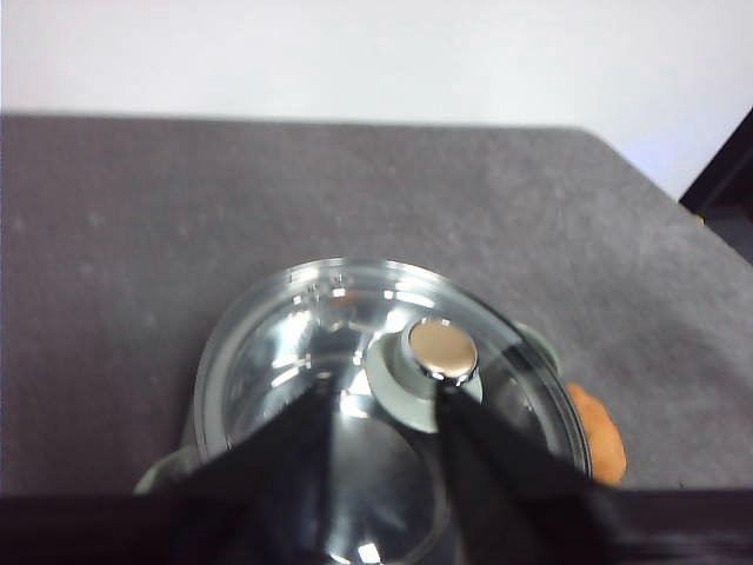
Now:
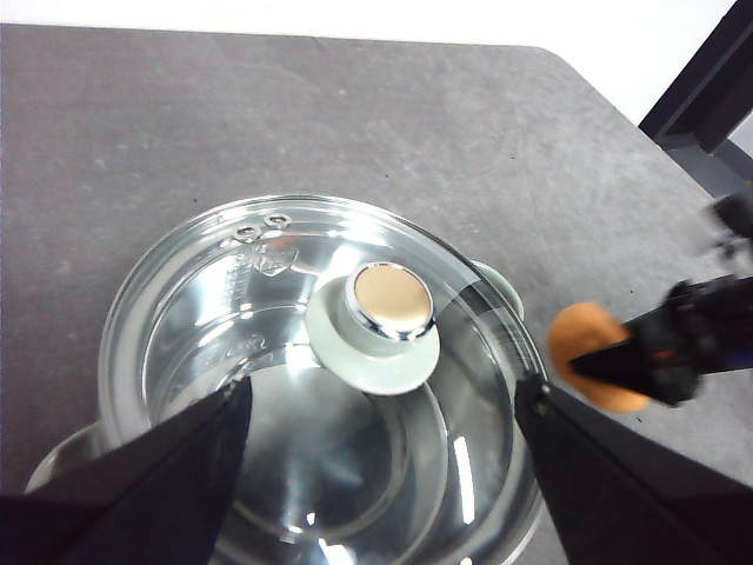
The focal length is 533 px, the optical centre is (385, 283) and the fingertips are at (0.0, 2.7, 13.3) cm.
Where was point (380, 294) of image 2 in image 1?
[431, 345]
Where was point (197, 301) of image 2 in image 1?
[269, 350]
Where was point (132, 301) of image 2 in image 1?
[220, 347]
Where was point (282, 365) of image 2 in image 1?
[337, 412]
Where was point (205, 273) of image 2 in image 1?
[277, 325]
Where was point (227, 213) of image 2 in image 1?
[298, 273]
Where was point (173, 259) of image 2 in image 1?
[253, 312]
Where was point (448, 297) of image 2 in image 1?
[491, 354]
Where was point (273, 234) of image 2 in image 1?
[337, 293]
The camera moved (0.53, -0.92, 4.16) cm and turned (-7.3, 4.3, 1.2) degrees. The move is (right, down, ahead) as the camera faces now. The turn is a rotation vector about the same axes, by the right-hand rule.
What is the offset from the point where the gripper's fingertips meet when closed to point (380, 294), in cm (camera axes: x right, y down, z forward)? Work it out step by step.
In image 1: (431, 345)
Lens distortion: small
Corrected for the turn = (431, 345) rotated by (7.3, -4.3, -1.2) degrees = (391, 276)
Parallax in y = 276 − 294 = -18 px
Pixels from centre = 276 − 283 = -7 px
Depth = (focal length × move down − pixels from centre × move ahead) / parallax = (533 × (-0.92) − (-7) × 4.16) / (-18) = (-490.36 − (-29.12)) / (-18) = -461.24 / (-18) = 25.6 cm
Right of the camera = (x − centre x) × depth / focal length = (380 − 385) × 25.6 / 533 = -0.2 cm
Down from the camera = (y − centre y) × depth / focal length = (294 − 283) × 25.6 / 533 = 0.5 cm
From the fingertips = (right, down, depth) − fingertips = (-0.2, 0.5, 25.6) − (0.0, 2.7, 13.3) = (-0.2, -2.2, 12.3) cm
Between the fingers? no
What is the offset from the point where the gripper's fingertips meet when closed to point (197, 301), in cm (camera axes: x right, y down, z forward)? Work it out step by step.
In image 1: (269, 350)
Lens distortion: small
Corrected for the turn = (269, 350) rotated by (7.3, -4.3, -1.2) degrees = (228, 285)
Parallax in x = 228 − 197 = 31 px
Pixels from centre = 228 − 385 = -157 px
Depth = (focal length × move right − pixels from centre × move ahead) / parallax = (533 × 0.53 − (-157) × 4.16) / 31 = (282.49 − (-653.12)) / 31 = 935.61 / 31 = 30.2 cm
Right of the camera = (x − centre x) × depth / focal length = (197 − 385) × 30.2 / 533 = -10.7 cm
Down from the camera = (y − centre y) × depth / focal length = (301 − 283) × 30.2 / 533 = 1.0 cm
From the fingertips = (right, down, depth) − fingertips = (-10.7, 1.0, 30.2) − (0.0, 2.7, 13.3) = (-10.7, -1.7, 16.9) cm
Between the fingers? no
